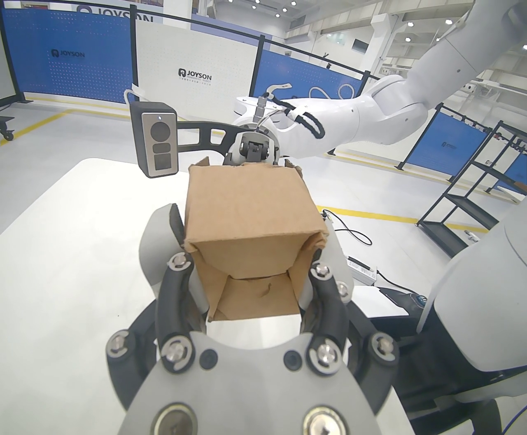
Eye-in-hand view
Prompt: If the image centre were the origin and the x-axis pointed left, would the black shelf rack near (x=438, y=231)'s x value be negative or positive?
a) negative
b) positive
Response: a) negative

Prompt: From the middle of the image, which direction, right or left, should a sideways sweep go so that it reaches the border having never met the black shelf rack near (x=438, y=231)?
a) right
b) left
Response: b) left

